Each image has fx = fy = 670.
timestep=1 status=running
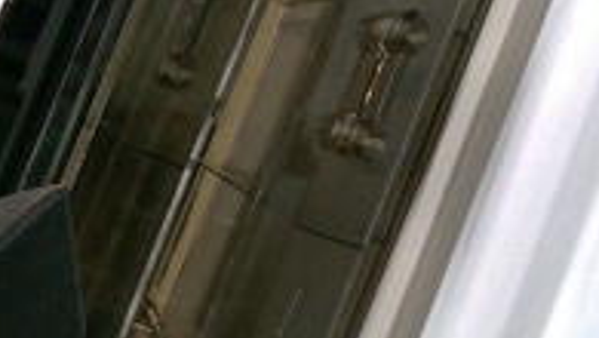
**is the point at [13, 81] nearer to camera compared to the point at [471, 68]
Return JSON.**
{"result": false}

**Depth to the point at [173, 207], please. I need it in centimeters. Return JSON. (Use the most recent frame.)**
{"result_cm": 18.7}

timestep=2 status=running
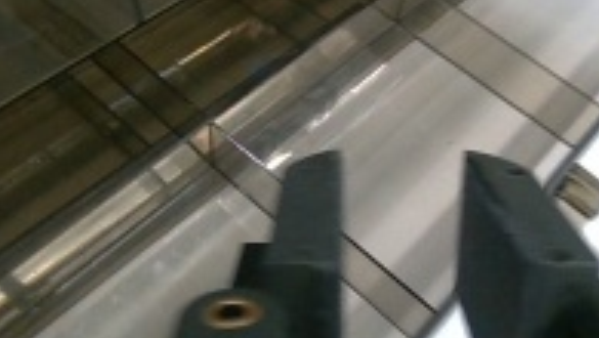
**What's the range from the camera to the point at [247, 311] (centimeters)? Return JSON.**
{"result_cm": 7.2}

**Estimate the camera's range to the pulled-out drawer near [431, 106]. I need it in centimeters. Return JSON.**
{"result_cm": 22.7}

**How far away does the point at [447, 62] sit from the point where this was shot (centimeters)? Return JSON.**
{"result_cm": 24.0}

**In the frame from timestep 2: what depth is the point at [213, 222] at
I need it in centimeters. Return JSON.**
{"result_cm": 19.9}

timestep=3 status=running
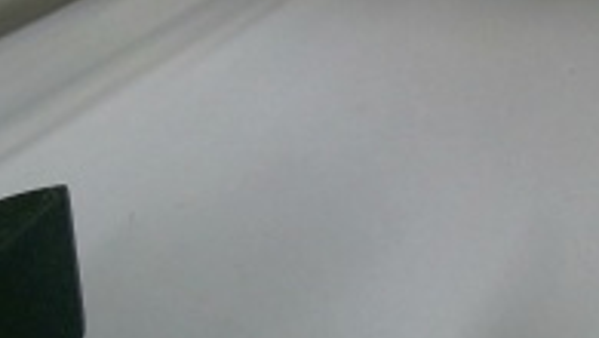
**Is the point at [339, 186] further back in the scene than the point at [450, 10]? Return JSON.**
{"result": false}

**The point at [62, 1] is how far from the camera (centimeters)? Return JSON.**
{"result_cm": 21.9}

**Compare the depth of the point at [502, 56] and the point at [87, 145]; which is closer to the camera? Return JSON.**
{"result": "point at [87, 145]"}

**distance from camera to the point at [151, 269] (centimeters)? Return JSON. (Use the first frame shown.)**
{"result_cm": 18.8}

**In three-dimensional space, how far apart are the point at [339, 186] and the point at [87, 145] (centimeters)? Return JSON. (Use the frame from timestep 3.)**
{"result_cm": 6.8}

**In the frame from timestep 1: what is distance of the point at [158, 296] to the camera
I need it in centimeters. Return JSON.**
{"result_cm": 18.9}

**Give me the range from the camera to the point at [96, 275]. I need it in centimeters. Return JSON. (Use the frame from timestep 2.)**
{"result_cm": 18.9}

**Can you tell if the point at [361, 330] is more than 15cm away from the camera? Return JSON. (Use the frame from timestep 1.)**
{"result": true}

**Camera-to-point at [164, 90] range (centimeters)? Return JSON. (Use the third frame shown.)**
{"result_cm": 19.6}

